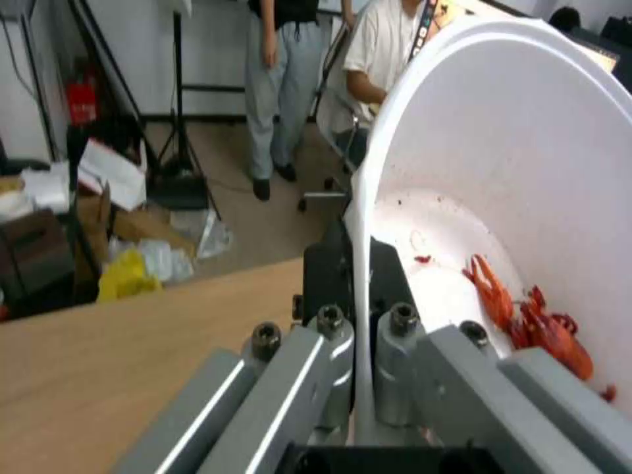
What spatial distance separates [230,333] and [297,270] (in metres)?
0.20

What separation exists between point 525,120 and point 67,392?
2.013 ft

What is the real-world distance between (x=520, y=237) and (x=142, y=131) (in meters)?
2.34

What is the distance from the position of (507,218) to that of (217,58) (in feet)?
8.72

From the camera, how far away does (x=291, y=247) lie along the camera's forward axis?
2.09m

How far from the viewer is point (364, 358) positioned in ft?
0.34

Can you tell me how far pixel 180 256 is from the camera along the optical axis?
1673mm

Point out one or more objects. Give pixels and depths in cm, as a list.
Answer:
- scraps (527, 319): 21.6 cm
- bowl (527, 151): 21.3 cm

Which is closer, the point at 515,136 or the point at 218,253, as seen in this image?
the point at 515,136

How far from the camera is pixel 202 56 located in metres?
2.44

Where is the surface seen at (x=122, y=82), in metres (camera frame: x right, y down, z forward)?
(-1.363, -0.816, 2.222)

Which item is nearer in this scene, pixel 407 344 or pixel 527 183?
pixel 407 344

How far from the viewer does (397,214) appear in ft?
0.71

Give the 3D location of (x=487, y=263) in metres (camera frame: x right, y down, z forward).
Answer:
(0.123, 0.014, 0.229)

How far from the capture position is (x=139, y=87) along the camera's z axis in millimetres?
2362

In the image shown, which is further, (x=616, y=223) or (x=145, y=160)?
(x=145, y=160)

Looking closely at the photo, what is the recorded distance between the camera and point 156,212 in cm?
187.0

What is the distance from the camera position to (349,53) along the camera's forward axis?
170.1cm
